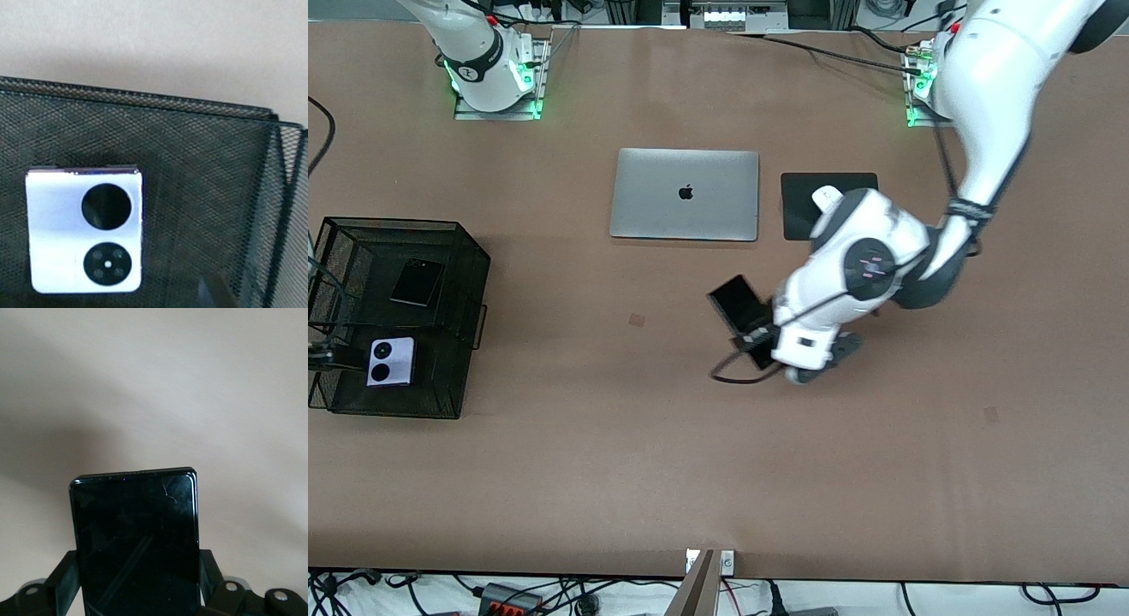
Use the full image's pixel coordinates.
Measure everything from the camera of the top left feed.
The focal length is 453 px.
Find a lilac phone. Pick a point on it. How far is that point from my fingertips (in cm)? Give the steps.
Where the fingertips would meet: pixel (70, 282), depth ≈ 16.4 cm
Lilac phone: pixel (83, 230), depth ≈ 29.3 cm
Ahead = object depth − fingertip depth = 29.3 − 16.4 = 12.9 cm
Right of the fingertips ≈ 0.0 cm
Down from the fingertips ≈ 1.3 cm
Straight-line distance = √(ahead² + right² + down²) = √(12.9² + 0.0² + 1.3²) = 13.0 cm
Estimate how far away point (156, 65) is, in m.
0.356
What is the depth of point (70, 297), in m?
0.390
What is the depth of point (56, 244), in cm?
29.6
